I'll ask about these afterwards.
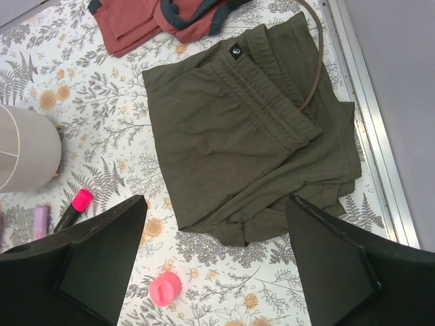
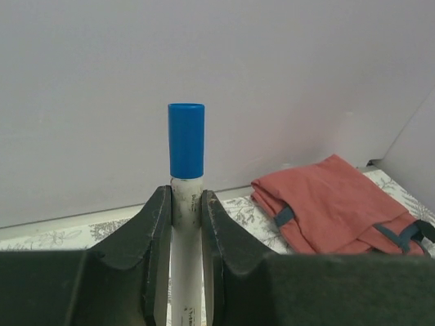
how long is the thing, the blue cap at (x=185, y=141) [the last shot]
Best guess, 3.1 cm.
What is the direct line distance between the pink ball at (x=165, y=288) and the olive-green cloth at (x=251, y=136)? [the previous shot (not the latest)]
About 25.6 cm, straight-line.
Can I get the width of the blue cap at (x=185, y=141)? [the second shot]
My estimate is 1.5 cm.
